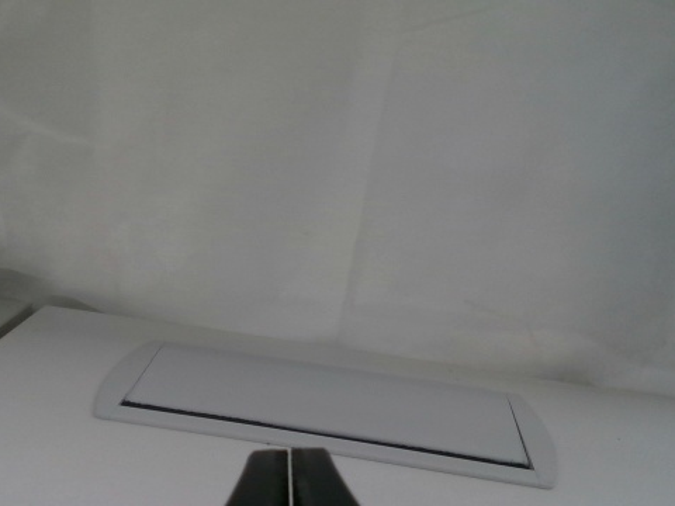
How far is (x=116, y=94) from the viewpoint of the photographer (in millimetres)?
512

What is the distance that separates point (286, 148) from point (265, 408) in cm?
20.5

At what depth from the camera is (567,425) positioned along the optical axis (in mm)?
506

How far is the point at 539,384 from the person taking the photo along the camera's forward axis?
56.4 cm

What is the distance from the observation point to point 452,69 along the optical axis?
477 mm

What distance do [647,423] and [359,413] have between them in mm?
239

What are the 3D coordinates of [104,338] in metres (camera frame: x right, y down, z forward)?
(-0.200, 0.073, 0.542)

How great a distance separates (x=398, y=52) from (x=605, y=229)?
0.219 meters

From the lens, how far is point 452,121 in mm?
493

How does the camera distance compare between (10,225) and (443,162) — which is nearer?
(443,162)

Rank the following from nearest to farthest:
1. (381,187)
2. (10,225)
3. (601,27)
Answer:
(601,27) → (381,187) → (10,225)

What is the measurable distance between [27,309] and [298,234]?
0.273 metres

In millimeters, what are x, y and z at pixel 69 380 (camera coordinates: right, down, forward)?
(-202, 96, 476)

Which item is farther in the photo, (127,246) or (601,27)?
(127,246)

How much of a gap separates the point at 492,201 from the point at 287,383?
220 mm

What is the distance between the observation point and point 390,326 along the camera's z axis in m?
0.572

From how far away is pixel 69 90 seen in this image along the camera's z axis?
0.516 metres

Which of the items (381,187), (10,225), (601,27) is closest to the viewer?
(601,27)

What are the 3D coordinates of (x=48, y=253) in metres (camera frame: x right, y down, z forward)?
(-0.266, 0.001, 0.580)

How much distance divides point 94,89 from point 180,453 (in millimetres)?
298

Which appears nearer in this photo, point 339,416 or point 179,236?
point 339,416

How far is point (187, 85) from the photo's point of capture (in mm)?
502

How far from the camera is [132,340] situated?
0.546 m
